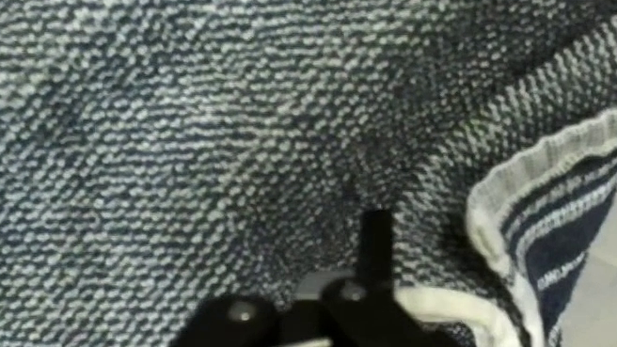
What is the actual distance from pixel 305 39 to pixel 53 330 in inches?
3.88

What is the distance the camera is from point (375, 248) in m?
0.143

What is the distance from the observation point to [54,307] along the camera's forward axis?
18.7 centimetres

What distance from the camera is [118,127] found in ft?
0.586

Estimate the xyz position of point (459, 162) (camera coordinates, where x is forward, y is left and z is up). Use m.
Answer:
(0.183, -0.041, 0.003)

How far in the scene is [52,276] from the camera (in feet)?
0.611

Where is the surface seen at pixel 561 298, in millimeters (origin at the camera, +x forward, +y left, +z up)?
(207, -78, -39)

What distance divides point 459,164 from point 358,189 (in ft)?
0.092

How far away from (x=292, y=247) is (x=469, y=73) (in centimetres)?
6.6

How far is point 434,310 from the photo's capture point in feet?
0.576

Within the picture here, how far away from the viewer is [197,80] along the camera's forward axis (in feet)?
0.575

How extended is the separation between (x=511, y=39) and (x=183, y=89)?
8.5 centimetres

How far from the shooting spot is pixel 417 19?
0.170 m

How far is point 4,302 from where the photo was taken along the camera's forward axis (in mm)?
189

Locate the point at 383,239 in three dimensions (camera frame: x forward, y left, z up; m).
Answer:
(0.146, -0.016, -0.014)

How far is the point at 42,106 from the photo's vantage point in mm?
175

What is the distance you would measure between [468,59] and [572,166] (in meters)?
0.043

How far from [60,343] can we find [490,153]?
122 millimetres
